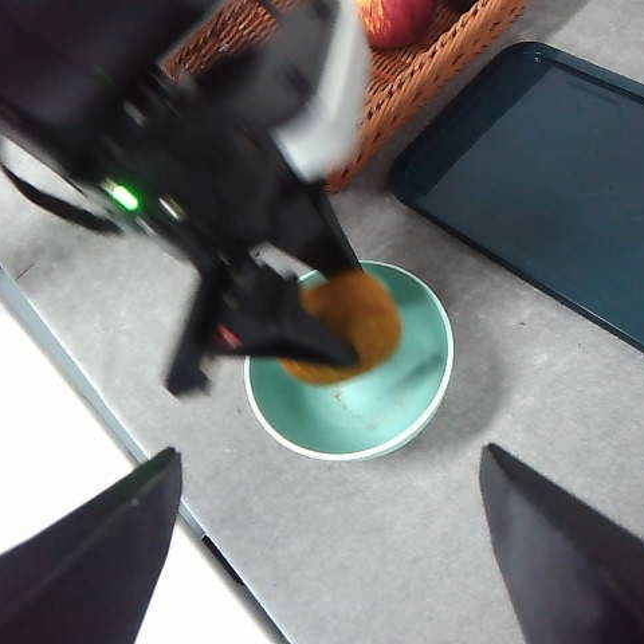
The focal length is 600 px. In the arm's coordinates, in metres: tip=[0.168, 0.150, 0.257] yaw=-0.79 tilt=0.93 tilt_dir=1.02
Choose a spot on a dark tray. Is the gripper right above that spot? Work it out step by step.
Dark tray: pixel (597, 184)
Going straight down, the gripper lands at: (464, 593)
Error right in the picture ≈ 0.112 m
Error up in the picture ≈ 0.241 m
Picture right, in the arm's axes = (cos(yaw), sin(yaw)) = (cos(-0.79), sin(-0.79)) = (0.704, -0.710)
Picture up, in the arm's axes = (-sin(yaw), cos(yaw)) = (0.710, 0.704)
Move = error right * picture right + error up * picture up = 0.112 * (0.704, -0.710) + 0.241 * (0.710, 0.704) = (0.250, 0.090) m
Goal = tip + move = (0.168, 0.150) + (0.250, 0.090) = (0.418, 0.240) m
Distance to move = sqrt(0.250^2 + 0.090^2) = 0.266 m
Lined up (within 0.02 m)? 0.266 >= 0.02, so no
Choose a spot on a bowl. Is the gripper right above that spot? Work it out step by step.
Bowl: pixel (356, 419)
Going straight down, the gripper lands at: (464, 593)
Error right in the picture ≈ -0.056 m
Error up in the picture ≈ 0.099 m
Picture right, in the arm's axes = (cos(yaw), sin(yaw)) = (cos(-0.79), sin(-0.79)) = (0.704, -0.710)
Picture up, in the arm's axes = (-sin(yaw), cos(yaw)) = (0.710, 0.704)
Move = error right * picture right + error up * picture up = -0.056 * (0.704, -0.710) + 0.099 * (0.710, 0.704) = (0.031, 0.109) m
Goal = tip + move = (0.168, 0.150) + (0.031, 0.109) = (0.199, 0.259) m
Distance to move = sqrt(0.031^2 + 0.109^2) = 0.113 m
Lined up (within 0.02 m)? 0.113 >= 0.02, so no
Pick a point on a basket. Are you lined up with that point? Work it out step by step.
Basket: pixel (409, 74)
Going straight down, the gripper lands at: (464, 593)
Error right in the picture ≈ 0.004 m
Error up in the picture ≈ 0.307 m
Picture right, in the arm's axes = (cos(yaw), sin(yaw)) = (cos(-0.79), sin(-0.79)) = (0.704, -0.710)
Picture up, in the arm's axes = (-sin(yaw), cos(yaw)) = (0.710, 0.704)
Move = error right * picture right + error up * picture up = 0.004 * (0.704, -0.710) + 0.307 * (0.710, 0.704) = (0.221, 0.213) m
Goal = tip + move = (0.168, 0.150) + (0.221, 0.213) = (0.389, 0.363) m
Distance to move = sqrt(0.221^2 + 0.213^2) = 0.307 m
Lined up (within 0.02 m)? 0.307 >= 0.02, so no
